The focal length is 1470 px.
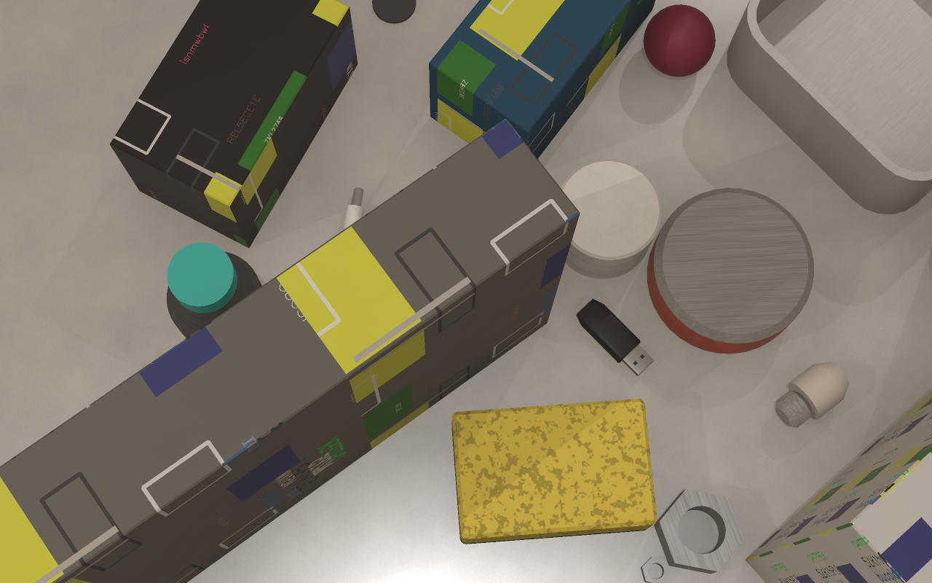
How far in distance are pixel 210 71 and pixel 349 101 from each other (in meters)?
0.10

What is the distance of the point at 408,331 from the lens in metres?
0.59

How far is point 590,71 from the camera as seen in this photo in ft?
2.60

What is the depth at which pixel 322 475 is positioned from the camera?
0.75 meters

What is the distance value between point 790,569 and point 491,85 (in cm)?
28.1

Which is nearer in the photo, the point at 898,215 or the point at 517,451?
the point at 517,451

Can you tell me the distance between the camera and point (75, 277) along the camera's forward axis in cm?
80.0

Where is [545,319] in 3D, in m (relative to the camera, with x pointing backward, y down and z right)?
(-0.782, 0.015, 0.043)

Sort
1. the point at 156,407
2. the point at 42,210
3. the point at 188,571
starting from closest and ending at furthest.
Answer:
the point at 156,407
the point at 188,571
the point at 42,210

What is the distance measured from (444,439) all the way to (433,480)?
2.3 centimetres

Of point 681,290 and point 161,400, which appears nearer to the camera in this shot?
point 161,400

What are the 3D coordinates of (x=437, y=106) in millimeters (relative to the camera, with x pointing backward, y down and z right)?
(-802, -101, -16)

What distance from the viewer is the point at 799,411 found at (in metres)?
0.77

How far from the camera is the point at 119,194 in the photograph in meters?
0.81

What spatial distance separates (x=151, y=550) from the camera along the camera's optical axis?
626 millimetres

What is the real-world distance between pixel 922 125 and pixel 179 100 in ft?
1.35

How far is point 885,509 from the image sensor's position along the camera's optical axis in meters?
0.57
